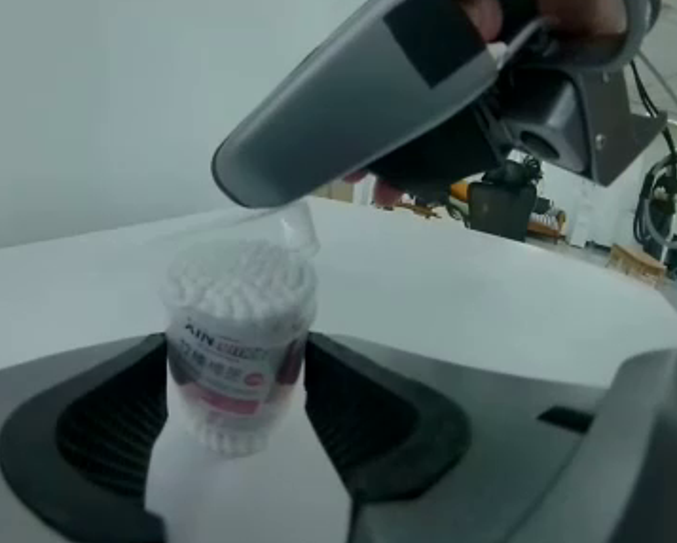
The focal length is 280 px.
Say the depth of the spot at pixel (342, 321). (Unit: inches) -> Approximately 8.9 inches.
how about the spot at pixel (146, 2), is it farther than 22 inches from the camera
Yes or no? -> no
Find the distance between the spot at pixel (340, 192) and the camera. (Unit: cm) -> Approximately 118.1 centimetres.
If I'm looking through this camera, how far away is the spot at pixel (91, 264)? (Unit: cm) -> About 19.1 centimetres from the camera.
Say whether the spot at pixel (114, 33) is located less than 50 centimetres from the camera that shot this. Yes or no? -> yes
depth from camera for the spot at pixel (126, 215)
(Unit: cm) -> Around 35.4 centimetres.
